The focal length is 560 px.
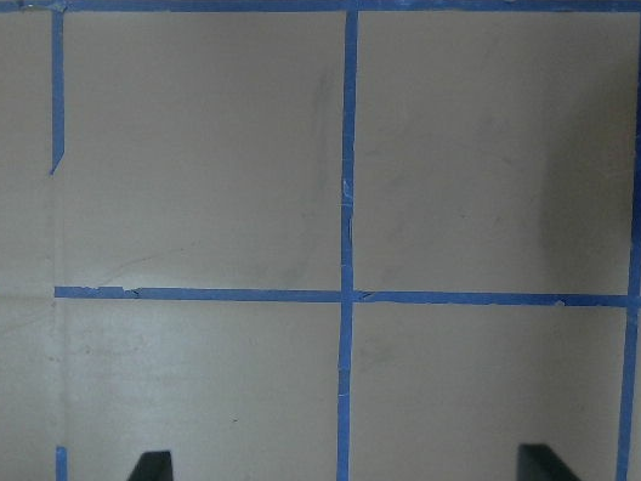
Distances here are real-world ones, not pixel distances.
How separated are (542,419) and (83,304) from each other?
1.314ft

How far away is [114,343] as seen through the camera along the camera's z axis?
47.4 cm

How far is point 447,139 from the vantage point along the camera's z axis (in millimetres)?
466

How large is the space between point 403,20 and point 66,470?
47.7cm

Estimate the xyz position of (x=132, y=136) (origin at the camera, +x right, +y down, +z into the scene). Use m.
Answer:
(-0.155, -0.086, 0.465)

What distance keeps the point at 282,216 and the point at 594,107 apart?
0.266m

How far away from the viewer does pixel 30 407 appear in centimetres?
47.8

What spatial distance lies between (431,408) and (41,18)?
45.8cm

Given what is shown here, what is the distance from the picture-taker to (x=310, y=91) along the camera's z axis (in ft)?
1.521

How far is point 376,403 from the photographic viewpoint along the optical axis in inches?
18.79

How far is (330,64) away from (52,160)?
0.244 m

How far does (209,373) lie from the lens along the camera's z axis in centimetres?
47.6

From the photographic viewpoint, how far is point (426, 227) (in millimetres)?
469

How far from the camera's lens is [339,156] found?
1.530 feet

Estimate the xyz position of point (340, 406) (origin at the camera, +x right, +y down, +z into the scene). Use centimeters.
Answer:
(1.7, 14.1, 47.7)

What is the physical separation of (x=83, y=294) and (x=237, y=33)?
0.829 ft

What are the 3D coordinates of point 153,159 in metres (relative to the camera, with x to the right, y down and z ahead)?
(-0.139, -0.067, 0.466)

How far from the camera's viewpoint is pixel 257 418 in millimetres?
478
